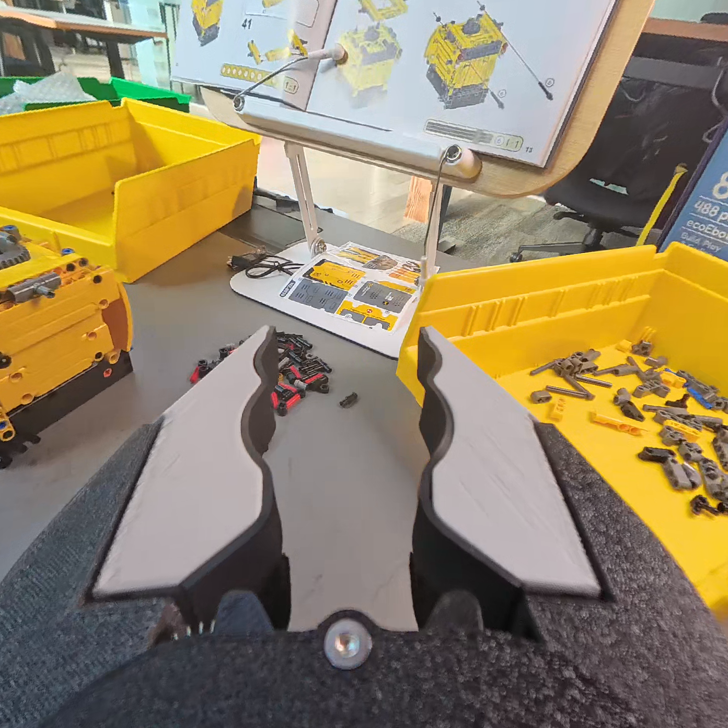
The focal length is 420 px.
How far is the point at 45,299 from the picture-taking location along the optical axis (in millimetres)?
220

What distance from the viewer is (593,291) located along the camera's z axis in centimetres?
36.9

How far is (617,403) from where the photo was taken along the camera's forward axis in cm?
34.7

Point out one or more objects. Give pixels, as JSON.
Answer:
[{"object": "wooden stand", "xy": [622, 100]}]

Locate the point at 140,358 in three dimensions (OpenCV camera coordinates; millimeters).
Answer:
(-179, -3, 331)

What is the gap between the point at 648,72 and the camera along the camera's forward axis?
1.27 metres

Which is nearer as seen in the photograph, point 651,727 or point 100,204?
point 651,727

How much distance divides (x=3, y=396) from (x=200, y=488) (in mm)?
224

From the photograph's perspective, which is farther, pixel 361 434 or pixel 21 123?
pixel 21 123

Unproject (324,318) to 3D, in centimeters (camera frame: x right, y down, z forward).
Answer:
(-3.9, -4.3, 40.6)

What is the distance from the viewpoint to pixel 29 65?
2.92m

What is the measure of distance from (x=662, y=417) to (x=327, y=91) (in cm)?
36.2

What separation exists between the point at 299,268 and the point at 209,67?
19.4 cm

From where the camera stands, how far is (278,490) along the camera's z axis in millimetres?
253

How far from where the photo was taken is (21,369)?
0.740 feet

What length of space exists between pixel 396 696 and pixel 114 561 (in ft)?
0.15

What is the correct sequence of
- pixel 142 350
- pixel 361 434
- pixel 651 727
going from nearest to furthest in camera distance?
pixel 651 727 → pixel 361 434 → pixel 142 350

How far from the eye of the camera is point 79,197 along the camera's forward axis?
54.4cm
